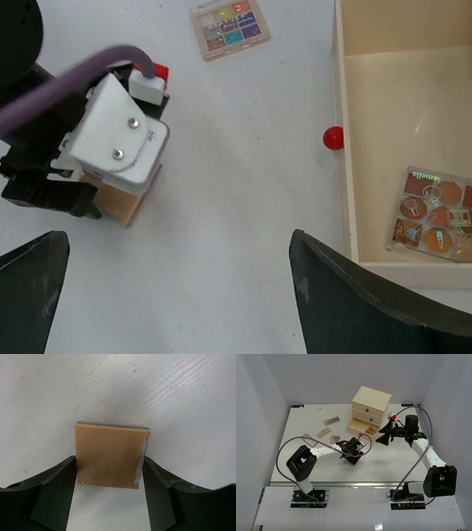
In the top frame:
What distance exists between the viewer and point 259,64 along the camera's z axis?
0.433 m

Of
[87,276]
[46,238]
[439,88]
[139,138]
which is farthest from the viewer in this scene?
[439,88]

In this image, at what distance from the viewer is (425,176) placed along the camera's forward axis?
1.161ft

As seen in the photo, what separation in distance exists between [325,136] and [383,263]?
4.64 inches

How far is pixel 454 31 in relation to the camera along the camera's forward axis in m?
0.385

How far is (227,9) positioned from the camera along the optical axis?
1.546ft

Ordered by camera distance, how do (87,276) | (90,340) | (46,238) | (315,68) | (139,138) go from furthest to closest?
(315,68), (87,276), (90,340), (139,138), (46,238)

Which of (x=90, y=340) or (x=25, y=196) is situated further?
(x=90, y=340)

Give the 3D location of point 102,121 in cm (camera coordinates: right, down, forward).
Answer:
(-7.0, -2.9, 21.5)

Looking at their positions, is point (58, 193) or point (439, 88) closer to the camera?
point (58, 193)

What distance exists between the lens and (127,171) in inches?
8.66

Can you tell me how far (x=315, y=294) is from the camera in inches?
4.79

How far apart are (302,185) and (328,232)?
47mm

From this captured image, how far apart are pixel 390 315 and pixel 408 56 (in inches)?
14.93

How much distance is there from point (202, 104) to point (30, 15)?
9.47 inches

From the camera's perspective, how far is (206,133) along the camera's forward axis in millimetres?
407

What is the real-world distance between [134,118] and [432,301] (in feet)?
0.563

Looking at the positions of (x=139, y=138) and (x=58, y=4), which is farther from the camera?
(x=58, y=4)

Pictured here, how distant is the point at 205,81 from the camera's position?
433 millimetres

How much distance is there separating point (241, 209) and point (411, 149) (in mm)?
152

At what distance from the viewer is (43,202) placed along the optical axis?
0.919 feet

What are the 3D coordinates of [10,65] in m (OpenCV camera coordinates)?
(-0.103, -0.051, 0.184)

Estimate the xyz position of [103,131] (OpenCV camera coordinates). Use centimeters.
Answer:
(-6.9, -2.4, 21.4)
